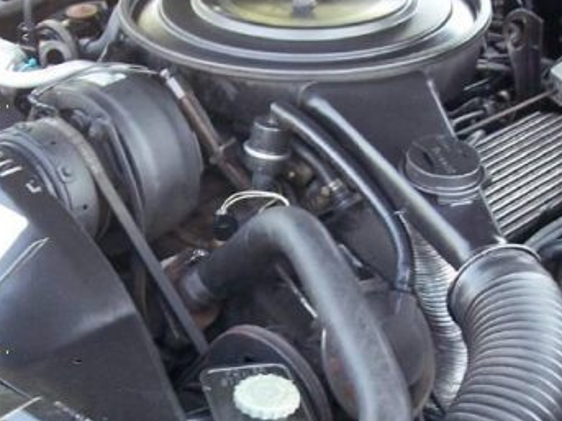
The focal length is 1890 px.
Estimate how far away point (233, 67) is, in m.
1.847
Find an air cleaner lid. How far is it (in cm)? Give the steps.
Position in the image: (305, 12)
Edges: (118, 12), (489, 9)
Size in the image = sqrt((489 - 118)^2 + (12 - 9)^2) = 371 px
Physical size: about 38.5 cm
Distance = focal length * physical size / size in the image = 1890 * 38.5 / 371 = 196.1 cm
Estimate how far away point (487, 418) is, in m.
1.587
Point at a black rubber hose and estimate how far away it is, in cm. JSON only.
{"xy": [362, 372], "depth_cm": 161.4}
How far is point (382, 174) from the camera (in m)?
1.800
